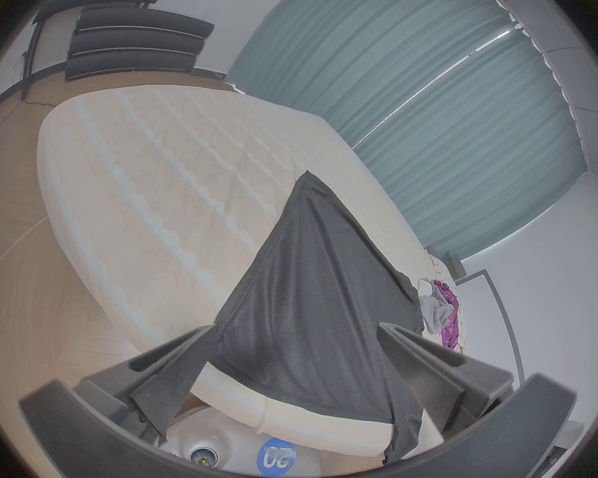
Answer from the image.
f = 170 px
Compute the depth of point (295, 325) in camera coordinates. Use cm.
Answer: Around 19.9 cm.
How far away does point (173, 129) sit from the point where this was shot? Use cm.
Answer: I'd say 21.8 cm.
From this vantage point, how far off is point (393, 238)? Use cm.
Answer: It's roughly 70.2 cm from the lens.
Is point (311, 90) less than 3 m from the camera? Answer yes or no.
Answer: Yes
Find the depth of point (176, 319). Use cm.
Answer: Roughly 13.2 cm.
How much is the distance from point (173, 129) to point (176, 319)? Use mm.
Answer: 287 mm
